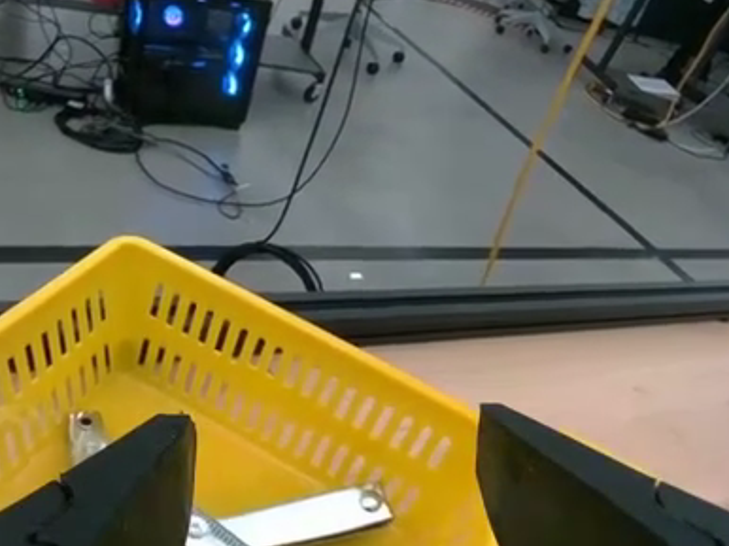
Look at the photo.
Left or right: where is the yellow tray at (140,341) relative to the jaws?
That's left.
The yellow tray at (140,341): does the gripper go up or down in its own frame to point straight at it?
Move the gripper down.
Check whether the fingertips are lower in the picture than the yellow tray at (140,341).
Yes.
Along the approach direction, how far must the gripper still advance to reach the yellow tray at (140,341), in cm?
11.9 cm ahead.
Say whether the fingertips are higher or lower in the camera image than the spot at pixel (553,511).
The fingertips are higher in the camera image.
